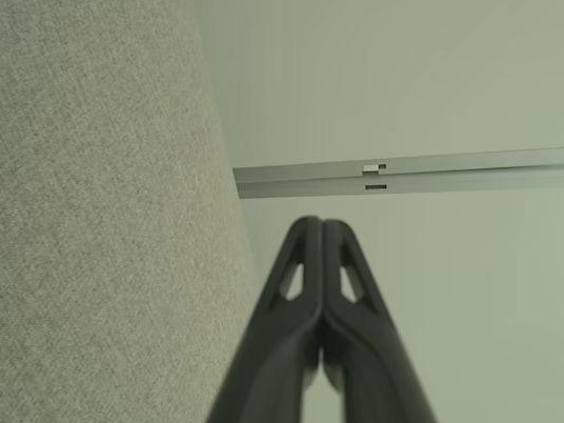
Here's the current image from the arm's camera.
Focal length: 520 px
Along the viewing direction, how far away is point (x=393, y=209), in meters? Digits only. 0.870
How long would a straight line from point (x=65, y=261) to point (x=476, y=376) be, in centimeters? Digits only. 104.2
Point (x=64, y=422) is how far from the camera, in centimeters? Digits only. 20.5
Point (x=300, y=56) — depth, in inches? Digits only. 29.0
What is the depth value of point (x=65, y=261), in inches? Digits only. 8.2
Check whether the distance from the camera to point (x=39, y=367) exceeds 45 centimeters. Nope
